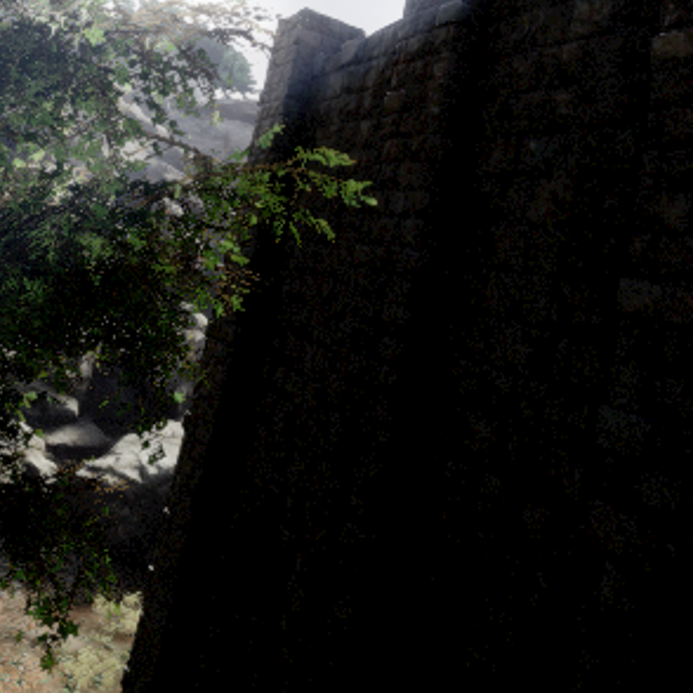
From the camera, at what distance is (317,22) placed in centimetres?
1257

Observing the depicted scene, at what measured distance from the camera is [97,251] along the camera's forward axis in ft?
12.1

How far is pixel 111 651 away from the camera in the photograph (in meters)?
16.5

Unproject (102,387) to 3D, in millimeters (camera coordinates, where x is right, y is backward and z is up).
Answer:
(-7847, -25517, -996)

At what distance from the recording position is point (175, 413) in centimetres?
2588

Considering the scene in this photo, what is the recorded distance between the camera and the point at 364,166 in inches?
410

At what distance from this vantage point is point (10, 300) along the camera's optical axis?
3.64 meters

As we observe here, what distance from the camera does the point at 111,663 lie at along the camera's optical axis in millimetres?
15916

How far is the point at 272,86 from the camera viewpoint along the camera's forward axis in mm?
13180

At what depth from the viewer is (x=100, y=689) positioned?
1531 cm
